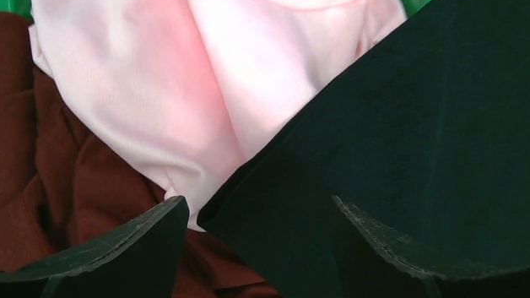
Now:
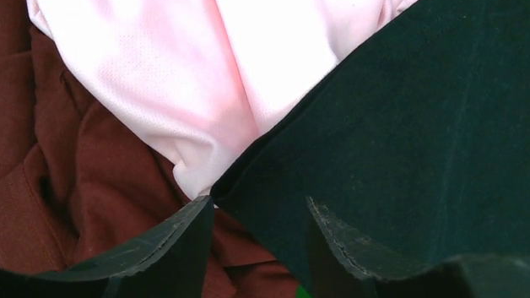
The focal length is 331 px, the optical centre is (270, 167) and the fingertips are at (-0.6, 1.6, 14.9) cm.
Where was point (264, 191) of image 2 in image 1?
[250, 214]
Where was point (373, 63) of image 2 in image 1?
[349, 93]
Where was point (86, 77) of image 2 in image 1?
[83, 111]
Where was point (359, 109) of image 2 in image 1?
[338, 135]
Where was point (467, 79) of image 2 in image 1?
[441, 104]
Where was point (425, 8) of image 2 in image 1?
[396, 41]
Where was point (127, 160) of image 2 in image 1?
[121, 188]
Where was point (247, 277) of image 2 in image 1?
out of view
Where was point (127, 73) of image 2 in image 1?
[121, 107]
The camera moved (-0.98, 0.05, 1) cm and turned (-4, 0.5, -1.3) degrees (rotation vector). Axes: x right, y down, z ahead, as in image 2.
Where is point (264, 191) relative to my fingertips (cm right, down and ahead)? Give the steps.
Match in image 1: (250, 214)
Lens distortion: small
Without the rotation = (250, 214) rotated by (4, -0.5, 1.3) degrees = (246, 190)
Parallax in x = 246 - 264 = -18 px
Pixels from centre = 246 - 270 = -24 px
Depth = (focal length * move right - pixels from centre * move ahead) / parallax = (331 * (-0.98) - (-24) * 1) / (-18) = (-324.38 - (-24)) / (-18) = -300.38 / (-18) = 16.7 cm
Right of the camera = (x - centre x) * depth / focal length = (264 - 270) * 16.7 / 331 = -0.3 cm
Down from the camera = (y - centre y) * depth / focal length = (191 - 167) * 16.7 / 331 = 1.2 cm
From the fingertips = (right, down, depth) - fingertips = (-0.3, 1.2, 16.7) - (-0.6, 1.6, 14.9) = (0.3, -0.4, 1.8) cm
Would closing now pinch that exact spot? maybe
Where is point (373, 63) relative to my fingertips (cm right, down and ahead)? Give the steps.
Match in image 1: (349, 93)
Lens distortion: small
Without the rotation = (349, 93) rotated by (4, -0.5, 1.3) degrees = (349, 70)
Parallax in x = 349 - 373 = -24 px
Pixels from centre = 349 - 270 = 79 px
Depth = (focal length * move right - pixels from centre * move ahead) / parallax = (331 * (-0.98) - 79 * 1) / (-24) = (-324.38 - 79) / (-24) = -403.38 / (-24) = 16.8 cm
Right of the camera = (x - centre x) * depth / focal length = (373 - 270) * 16.8 / 331 = 5.2 cm
Down from the camera = (y - centre y) * depth / focal length = (63 - 167) * 16.8 / 331 = -5.3 cm
From the fingertips = (right, down, depth) - fingertips = (5.2, -5.3, 16.8) - (-0.6, 1.6, 14.9) = (5.8, -6.9, 1.9) cm
Would closing now pinch that exact spot? no
